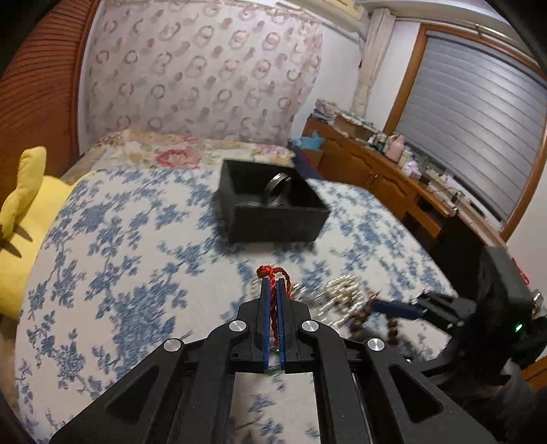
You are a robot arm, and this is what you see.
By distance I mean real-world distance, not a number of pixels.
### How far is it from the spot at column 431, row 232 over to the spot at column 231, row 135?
Around 1987mm

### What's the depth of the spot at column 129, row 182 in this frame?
Around 287mm

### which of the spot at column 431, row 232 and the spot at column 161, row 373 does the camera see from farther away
The spot at column 431, row 232

